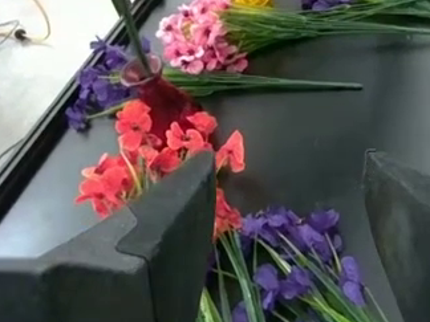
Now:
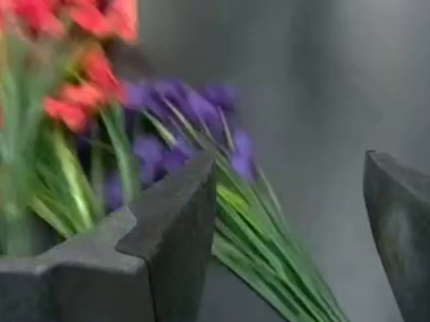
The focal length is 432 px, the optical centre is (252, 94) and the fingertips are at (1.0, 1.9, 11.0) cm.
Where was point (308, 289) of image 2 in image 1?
out of view
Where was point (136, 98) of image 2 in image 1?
[249, 227]
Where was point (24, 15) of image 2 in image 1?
[154, 159]
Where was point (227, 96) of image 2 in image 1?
[330, 221]
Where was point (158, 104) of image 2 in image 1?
[269, 232]
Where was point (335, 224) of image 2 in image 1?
out of view
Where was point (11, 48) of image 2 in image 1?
[145, 186]
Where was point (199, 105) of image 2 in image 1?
[307, 232]
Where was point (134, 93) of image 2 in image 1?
[248, 223]
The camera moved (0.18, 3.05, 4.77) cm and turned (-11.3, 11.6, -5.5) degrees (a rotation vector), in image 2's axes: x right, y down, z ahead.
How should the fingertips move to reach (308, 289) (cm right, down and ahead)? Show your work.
Same point in image 1: out of view, so can't triangulate
Depth ≈ 24.9 cm
Right of the camera ≈ 3.3 cm
Down from the camera ≈ 11.4 cm
Offset = (right, down, depth) − fingertips = (3.3, 11.4, 24.9) − (1.0, 1.9, 11.0) = (2.3, 9.5, 13.9) cm
Between the fingers? no
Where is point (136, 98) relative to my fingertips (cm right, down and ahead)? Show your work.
Same point in image 1: (249, 227)
Lens distortion: small
Without the rotation = (249, 227) rotated by (11.3, -11.6, 5.5) degrees = (153, 135)
Disparity in y = 135 − 98 = 37 px
Pixels from centre = 135 − 94 = 41 px
Depth = (focal length × move down − pixels from centre × move ahead) ÷ disparity = (432 × 3.05 − 41 × 4.77) ÷ 37 = (1317.6 − 195.57) ÷ 37 = 1122.03 ÷ 37 = 30.3 cm
Right of the camera = (x − centre x) × depth ÷ focal length = (136 − 252) × 30.3 ÷ 432 = -8.1 cm
Down from the camera = (y − centre y) × depth ÷ focal length = (98 − 94) × 30.3 ÷ 432 = 0.3 cm
Offset = (right, down, depth) − fingertips = (-8.1, 0.3, 30.3) − (1.0, 1.9, 11.0) = (-9.1, -1.6, 19.3) cm
Between the fingers? no
